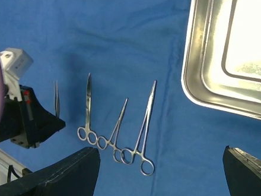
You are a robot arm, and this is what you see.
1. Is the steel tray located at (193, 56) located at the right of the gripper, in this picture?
Yes.
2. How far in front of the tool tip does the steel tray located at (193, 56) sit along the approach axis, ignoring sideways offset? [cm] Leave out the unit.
15
